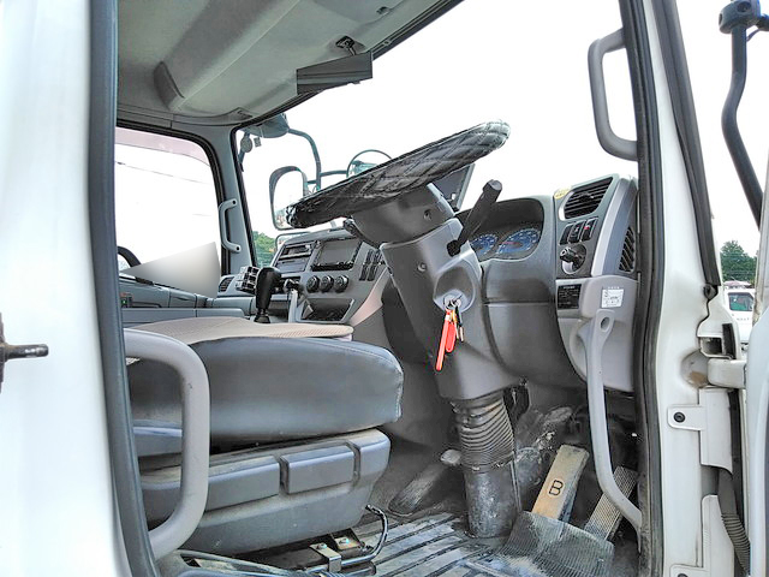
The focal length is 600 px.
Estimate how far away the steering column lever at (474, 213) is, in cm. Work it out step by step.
Endpoints: (498, 180), (451, 256)
Actual size ≈ 16.2 cm
Size in the image = sqrt((498 - 451)^2 + (256 - 180)^2) = 89 px
Depth = focal length * actual size / size in the image = 600 * 16.2 / 89 = 109.2 cm
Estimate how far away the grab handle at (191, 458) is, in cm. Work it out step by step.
Endpoints: (142, 330), (171, 554)
Actual size ≈ 22.8 cm
Size in the image = sqrt((171 - 142)^2 + (554 - 330)^2) = 226 px
Depth = focal length * actual size / size in the image = 600 * 22.8 / 226 = 60.5 cm
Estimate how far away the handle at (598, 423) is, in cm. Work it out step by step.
Endpoints: (606, 309), (639, 538)
Actual size ≈ 40.1 cm
Size in the image = sqrt((639 - 606)^2 + (538 - 309)^2) = 231 px
Depth = focal length * actual size / size in the image = 600 * 40.1 / 231 = 104.2 cm
